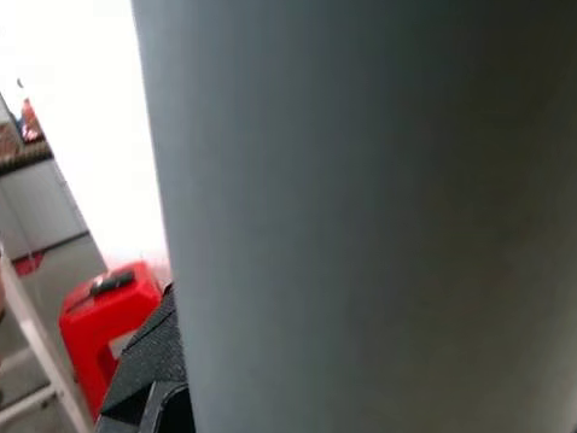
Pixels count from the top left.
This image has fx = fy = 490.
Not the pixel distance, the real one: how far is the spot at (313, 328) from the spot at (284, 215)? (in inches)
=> 0.5 in
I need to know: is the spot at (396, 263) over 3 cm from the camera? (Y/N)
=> Y
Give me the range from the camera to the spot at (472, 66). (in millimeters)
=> It's 39 mm away.
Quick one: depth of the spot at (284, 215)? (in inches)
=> The camera is 1.8 in from the spot at (284, 215).
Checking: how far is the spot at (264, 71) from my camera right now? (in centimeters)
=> Somewhere near 4.2 cm.
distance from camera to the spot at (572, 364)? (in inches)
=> About 2.1 in.
